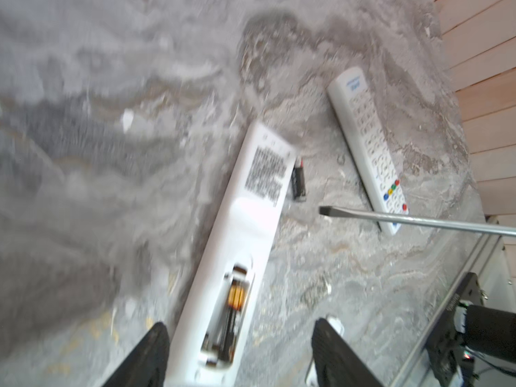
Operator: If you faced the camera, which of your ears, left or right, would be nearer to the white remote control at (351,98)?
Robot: left
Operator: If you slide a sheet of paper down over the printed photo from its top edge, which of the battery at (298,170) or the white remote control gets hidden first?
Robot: the white remote control
